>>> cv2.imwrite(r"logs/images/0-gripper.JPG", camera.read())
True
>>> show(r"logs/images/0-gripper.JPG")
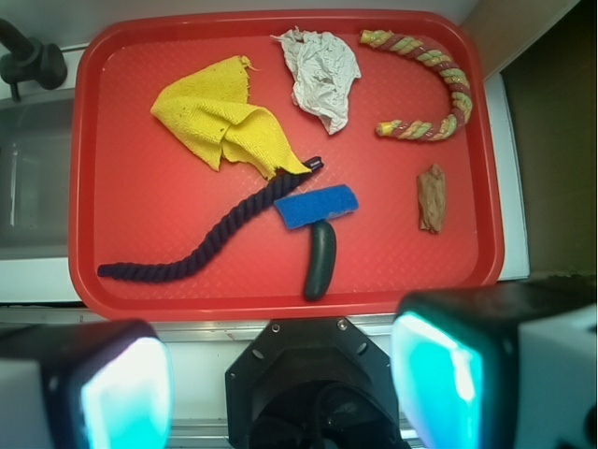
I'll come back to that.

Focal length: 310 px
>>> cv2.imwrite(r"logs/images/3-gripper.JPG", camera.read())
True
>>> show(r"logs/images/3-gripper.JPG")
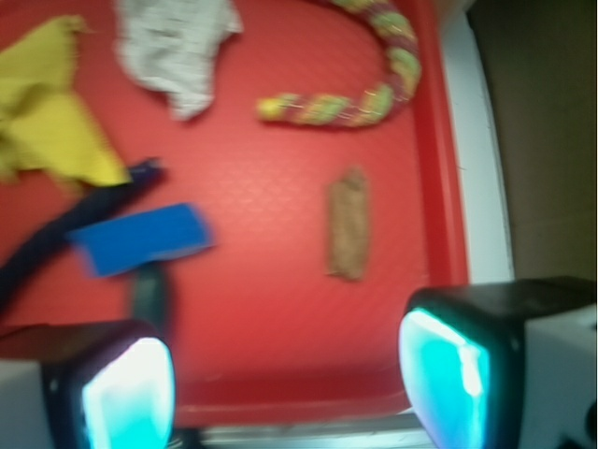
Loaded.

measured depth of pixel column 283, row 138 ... 19.6 centimetres
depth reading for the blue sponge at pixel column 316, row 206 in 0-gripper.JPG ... 28.9 centimetres
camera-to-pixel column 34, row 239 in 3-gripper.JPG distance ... 17.3 centimetres
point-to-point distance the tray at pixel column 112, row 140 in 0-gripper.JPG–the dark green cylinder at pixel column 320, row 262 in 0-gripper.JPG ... 24.0 centimetres
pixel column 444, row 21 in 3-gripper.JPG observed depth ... 19.2 centimetres
